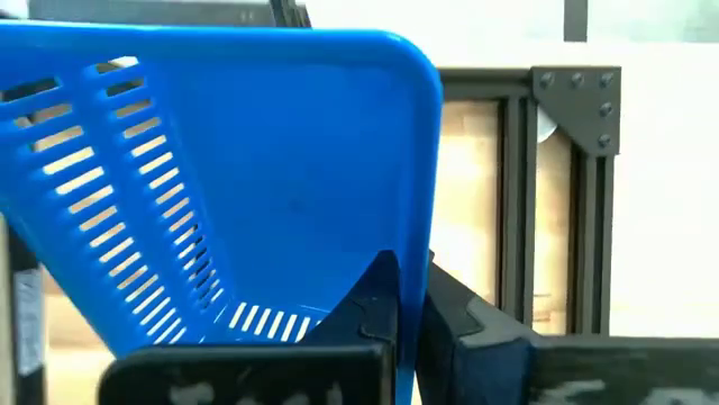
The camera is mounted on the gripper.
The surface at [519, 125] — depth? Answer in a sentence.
The surface at [519, 125] is at a depth of 0.257 metres.
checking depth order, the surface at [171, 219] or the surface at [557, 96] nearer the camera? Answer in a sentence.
Of the surface at [557, 96] and the surface at [171, 219], the one nearer the lens is the surface at [171, 219].
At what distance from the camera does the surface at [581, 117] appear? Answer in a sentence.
The scene depth at the surface at [581, 117] is 0.249 metres.
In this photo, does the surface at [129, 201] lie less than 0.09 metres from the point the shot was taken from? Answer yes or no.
No
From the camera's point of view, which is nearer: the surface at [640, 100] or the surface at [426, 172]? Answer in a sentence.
Out of the surface at [640, 100] and the surface at [426, 172], closest to the camera is the surface at [426, 172].
